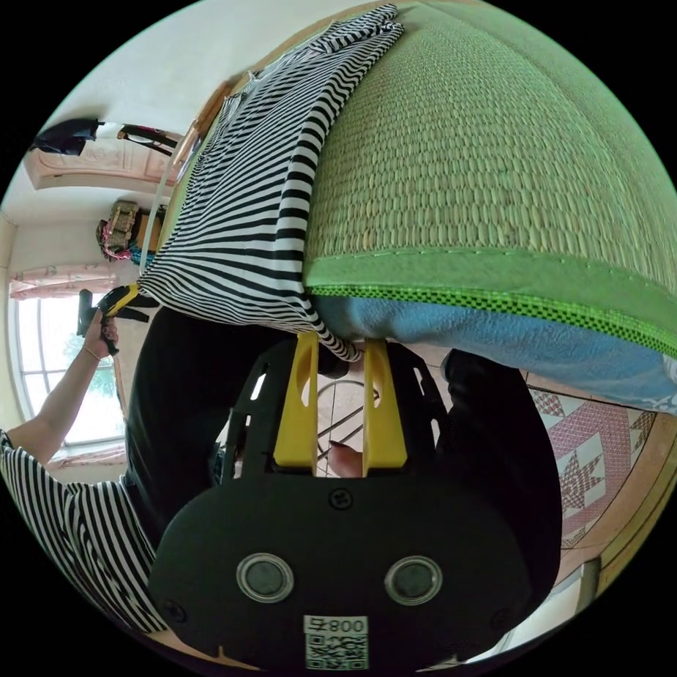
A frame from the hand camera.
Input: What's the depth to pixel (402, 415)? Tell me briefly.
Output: From the viewpoint of this photo, pixel (402, 415) is 2.9 in away.
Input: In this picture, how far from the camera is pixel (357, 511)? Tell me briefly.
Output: The camera sees pixel (357, 511) at a depth of 1.6 in.
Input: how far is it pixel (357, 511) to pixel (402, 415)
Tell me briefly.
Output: The actual distance between pixel (357, 511) and pixel (402, 415) is close to 1.6 in.
